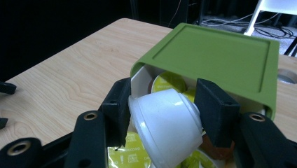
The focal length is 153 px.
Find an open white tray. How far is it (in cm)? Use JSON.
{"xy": [140, 79], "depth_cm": 19.5}
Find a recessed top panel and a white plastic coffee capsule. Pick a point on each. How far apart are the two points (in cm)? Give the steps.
Recessed top panel: pixel (213, 52), depth ~ 19.3 cm
White plastic coffee capsule: pixel (168, 127), depth ~ 7.8 cm
Offset in the image plane ~ 9.5 cm
Depth offset = 19.3 - 7.8 = 11.5 cm
Straight-line distance = sqrt(offset in the image plane**2 + depth offset**2) = sqrt(9.5**2 + 11.5**2) = 14.9 cm
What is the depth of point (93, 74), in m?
0.374
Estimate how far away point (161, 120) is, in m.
0.079
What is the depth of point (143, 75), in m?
0.199
